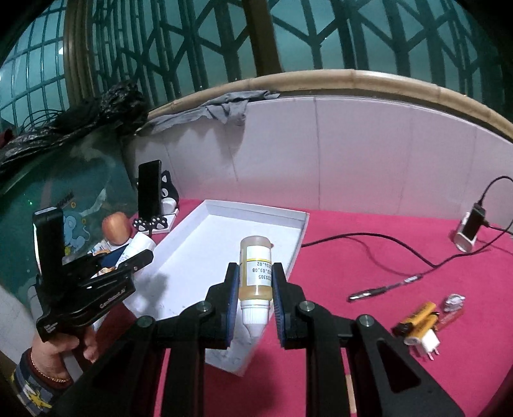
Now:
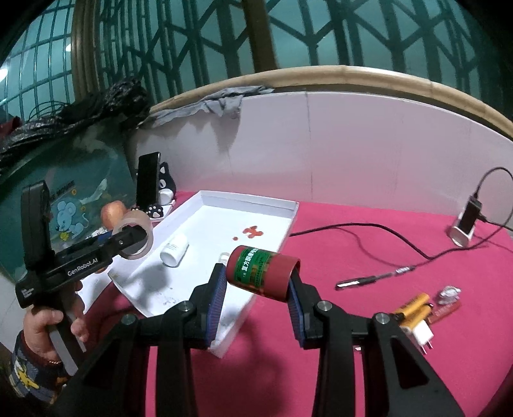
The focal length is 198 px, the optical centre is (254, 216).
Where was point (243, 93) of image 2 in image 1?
[247, 98]
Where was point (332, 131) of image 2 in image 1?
[341, 139]
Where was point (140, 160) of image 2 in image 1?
[140, 169]
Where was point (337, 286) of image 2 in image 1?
[350, 298]
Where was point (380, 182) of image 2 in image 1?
[388, 189]
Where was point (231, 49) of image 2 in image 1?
[231, 50]
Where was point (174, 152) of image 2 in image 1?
[175, 159]
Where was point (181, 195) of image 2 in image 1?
[185, 203]
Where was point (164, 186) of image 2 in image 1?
[166, 195]
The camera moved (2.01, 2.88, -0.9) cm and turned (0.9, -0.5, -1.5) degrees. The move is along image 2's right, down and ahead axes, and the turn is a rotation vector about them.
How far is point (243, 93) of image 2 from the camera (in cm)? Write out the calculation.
Match in image 1: (247, 98)
Lens distortion: too large to triangulate
Depth by eye ≈ 37.1 cm
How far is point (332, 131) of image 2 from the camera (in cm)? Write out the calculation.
Match in image 1: (341, 139)
Lens distortion: too large to triangulate
Depth by eye ≈ 34.7 cm
